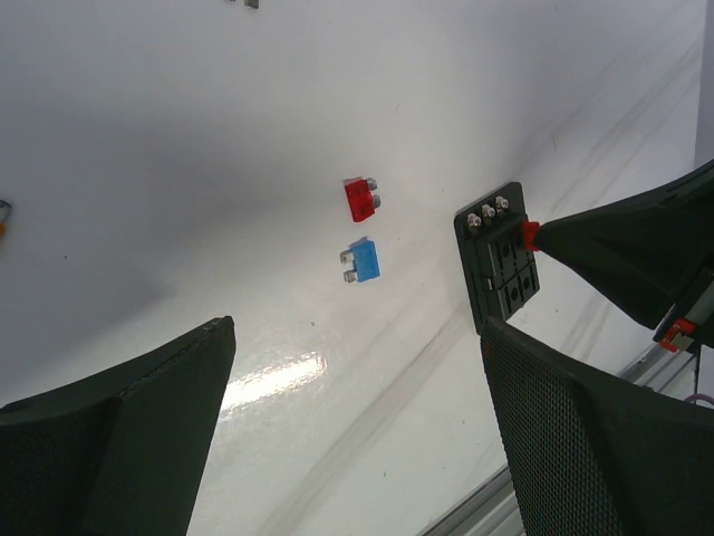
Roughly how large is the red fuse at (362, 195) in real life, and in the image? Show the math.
Actual size: about 1.9 cm
Opposite edges: (359, 179), (368, 217)
Size in the image = sqrt((368 - 359)^2 + (217 - 179)^2) = 39 px
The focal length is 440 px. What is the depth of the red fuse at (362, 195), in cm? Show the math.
Depth = focal length * actual size / size in the image = 440 * 1.9 / 39 = 21.4 cm
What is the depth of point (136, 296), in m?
0.157
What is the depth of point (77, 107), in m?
0.139
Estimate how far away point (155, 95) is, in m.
0.153
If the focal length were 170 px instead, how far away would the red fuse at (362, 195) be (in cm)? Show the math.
Depth = focal length * actual size / size in the image = 170 * 1.9 / 39 = 8.3 cm
